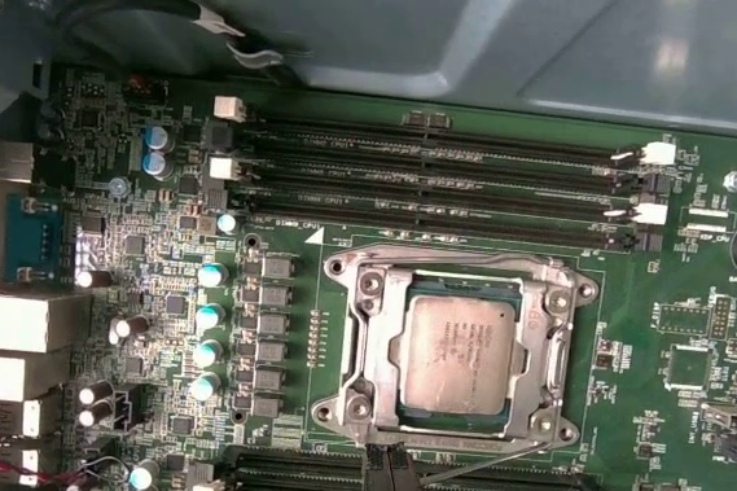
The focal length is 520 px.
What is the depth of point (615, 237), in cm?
18.7
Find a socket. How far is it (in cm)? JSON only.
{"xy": [552, 367], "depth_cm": 19.2}
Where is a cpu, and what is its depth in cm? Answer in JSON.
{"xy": [459, 354], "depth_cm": 18.9}
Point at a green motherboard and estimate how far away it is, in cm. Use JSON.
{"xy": [675, 314], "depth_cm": 19.8}
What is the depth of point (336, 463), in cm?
19.7
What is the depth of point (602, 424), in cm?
20.1
